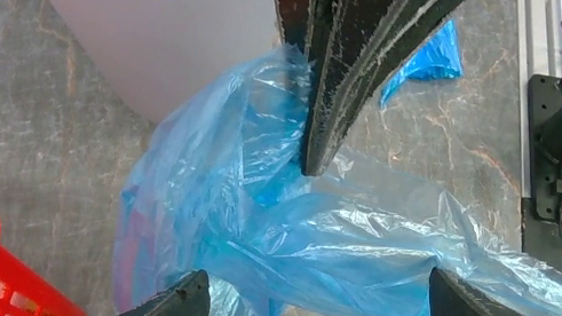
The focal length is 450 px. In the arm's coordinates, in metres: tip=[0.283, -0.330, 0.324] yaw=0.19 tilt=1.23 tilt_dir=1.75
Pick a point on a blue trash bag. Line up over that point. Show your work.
Blue trash bag: pixel (346, 244)
Spot straight below the gripper: (317, 282)
Error right in the picture ≈ 0.008 m
Error up in the picture ≈ 0.010 m
Picture right, in the arm's axes = (cos(yaw), sin(yaw)) = (cos(0.19), sin(0.19)) = (0.982, 0.189)
Picture up, in the arm's axes = (-sin(yaw), cos(yaw)) = (-0.189, 0.982)
Move = error right × picture right + error up × picture up = 0.008 × (0.982, 0.189) + 0.010 × (-0.189, 0.982) = (0.006, 0.011) m
Goal = tip + move = (0.283, -0.330) + (0.006, 0.011) = (0.289, -0.319) m
Length of the move = √(0.006² + 0.011²) = 0.013 m
Lined up before moving (within 0.02 m)? 0.013 < 0.02, so yes
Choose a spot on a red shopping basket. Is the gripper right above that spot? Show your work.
Red shopping basket: pixel (8, 313)
Spot straight below the gripper: (317, 282)
Error right in the picture ≈ -0.194 m
Error up in the picture ≈ 0.014 m (measured parallel to the ground, though from here the point appears below the landing spot)
Picture right, in the arm's axes = (cos(yaw), sin(yaw)) = (cos(0.19), sin(0.19)) = (0.982, 0.189)
Picture up, in the arm's axes = (-sin(yaw), cos(yaw)) = (-0.189, 0.982)
Move = error right × picture right + error up × picture up = -0.194 × (0.982, 0.189) + 0.014 × (-0.189, 0.982) = (-0.193, -0.023) m
Goal = tip + move = (0.283, -0.330) + (-0.193, -0.023) = (0.090, -0.353) m
Length of the move = √((-0.193)² + (-0.023)²) = 0.194 m
Lined up (within 0.02 m)? 0.194 ≥ 0.02, so no
